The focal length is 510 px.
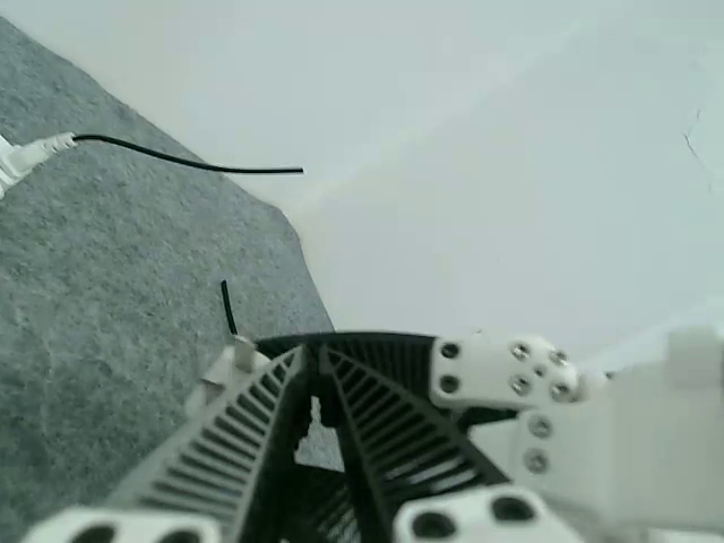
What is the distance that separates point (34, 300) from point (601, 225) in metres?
0.596

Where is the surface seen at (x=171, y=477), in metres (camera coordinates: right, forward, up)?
(-0.029, 0.083, -0.034)

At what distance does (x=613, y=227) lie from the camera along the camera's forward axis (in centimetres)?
61.4

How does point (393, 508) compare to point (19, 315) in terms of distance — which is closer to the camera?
point (393, 508)

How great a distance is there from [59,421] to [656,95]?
25.70 inches

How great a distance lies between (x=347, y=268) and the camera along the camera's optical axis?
0.719 meters

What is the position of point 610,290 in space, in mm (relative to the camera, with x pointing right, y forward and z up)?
(307, 614, -24)

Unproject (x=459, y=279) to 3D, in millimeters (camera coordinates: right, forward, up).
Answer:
(142, 678, -13)

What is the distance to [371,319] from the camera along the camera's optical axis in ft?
2.323

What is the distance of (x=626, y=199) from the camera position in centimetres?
60.8

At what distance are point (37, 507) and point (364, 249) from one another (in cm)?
56.1

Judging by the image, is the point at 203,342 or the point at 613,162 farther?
the point at 613,162

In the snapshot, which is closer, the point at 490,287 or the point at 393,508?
the point at 393,508

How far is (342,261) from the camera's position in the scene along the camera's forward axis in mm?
719

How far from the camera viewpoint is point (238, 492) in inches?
3.23

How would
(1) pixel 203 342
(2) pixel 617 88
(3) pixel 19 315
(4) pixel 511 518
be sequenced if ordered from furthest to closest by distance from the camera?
(2) pixel 617 88 > (1) pixel 203 342 > (3) pixel 19 315 > (4) pixel 511 518

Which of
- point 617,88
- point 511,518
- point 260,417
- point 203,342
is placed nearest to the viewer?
point 511,518

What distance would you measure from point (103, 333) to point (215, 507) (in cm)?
18.5

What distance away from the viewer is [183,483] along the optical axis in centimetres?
8.2

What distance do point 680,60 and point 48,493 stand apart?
2.256 ft

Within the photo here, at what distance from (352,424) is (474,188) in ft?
1.989

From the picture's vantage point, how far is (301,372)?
0.126 m

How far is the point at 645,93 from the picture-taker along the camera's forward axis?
59.0 centimetres
